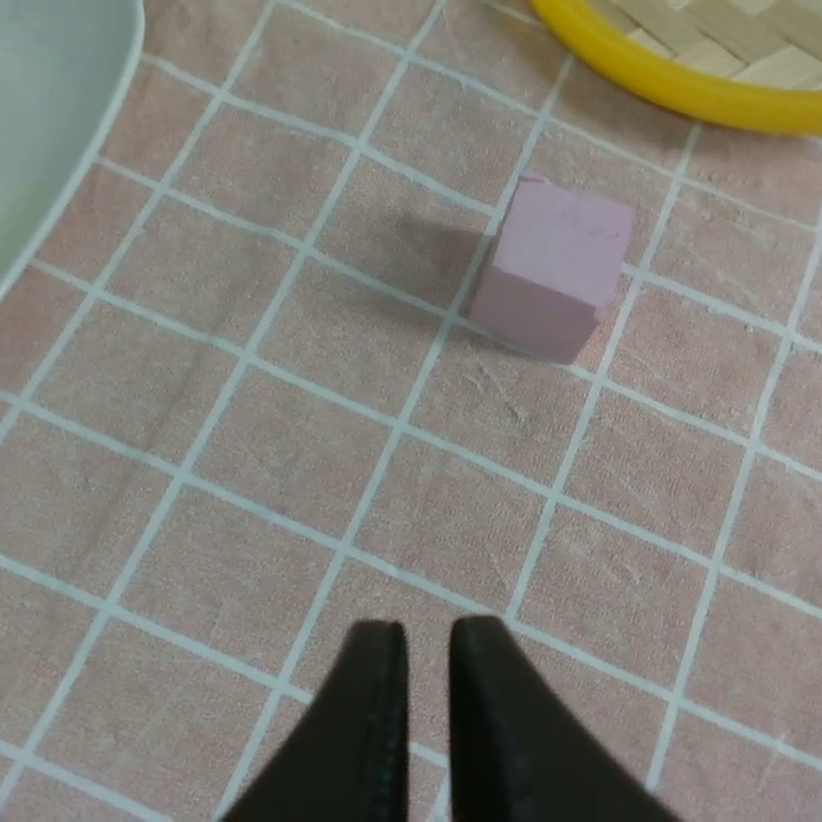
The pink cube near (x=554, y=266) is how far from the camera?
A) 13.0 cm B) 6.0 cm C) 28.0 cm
C)
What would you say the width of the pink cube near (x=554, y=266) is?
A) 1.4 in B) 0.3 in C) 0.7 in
A)
